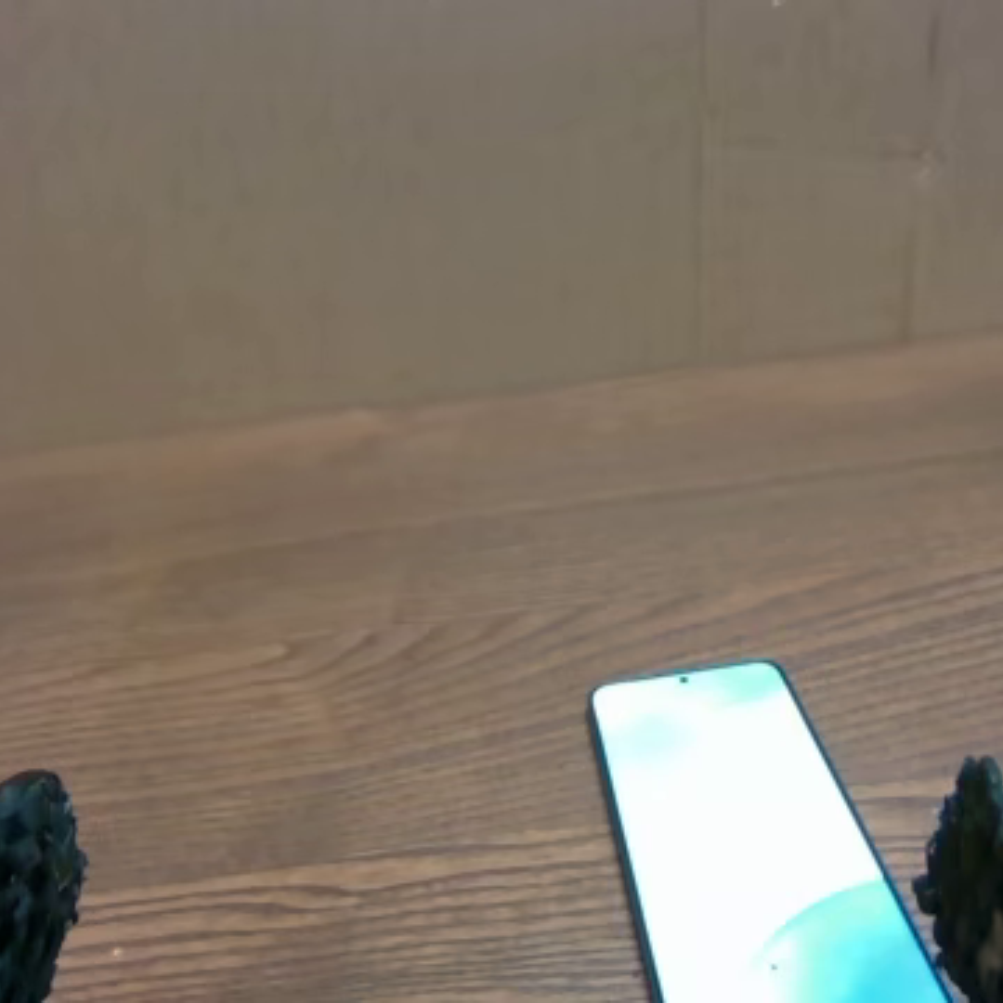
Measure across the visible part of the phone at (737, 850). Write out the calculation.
Real span ≈ 7.4 cm
Edges: (628, 876), (859, 823)
Span in pixels = √((859 - 628)² + (876 - 823)²) = 237 px
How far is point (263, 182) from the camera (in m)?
0.556
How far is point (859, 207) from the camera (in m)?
0.590
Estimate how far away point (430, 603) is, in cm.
42.1
